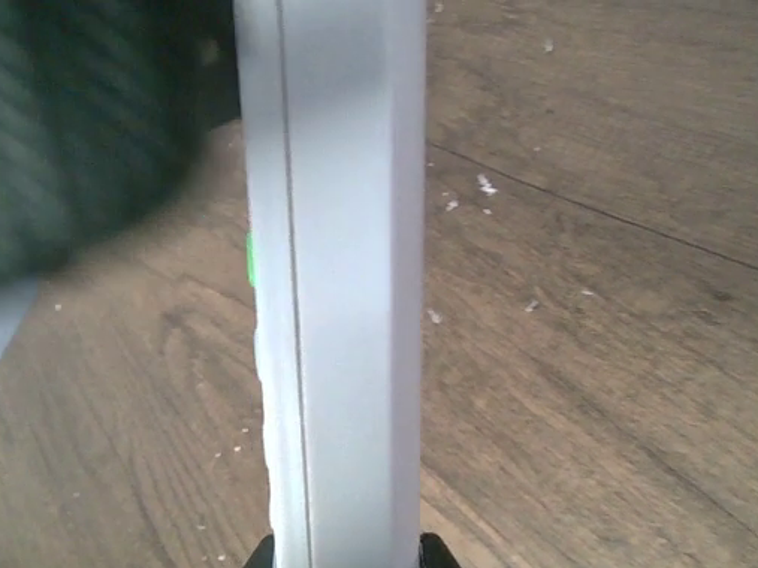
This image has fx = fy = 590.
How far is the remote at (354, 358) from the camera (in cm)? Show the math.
True size ~ 1.5 cm
Endpoints: (259, 358), (419, 358)
Size in pixels = 419 - 259 = 160 px
Distance = focal length * true size / size in pixels = 590 * 1.5 / 160 = 5.5 cm
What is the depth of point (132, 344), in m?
0.443
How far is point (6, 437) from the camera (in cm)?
52.4
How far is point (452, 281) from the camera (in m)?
0.288
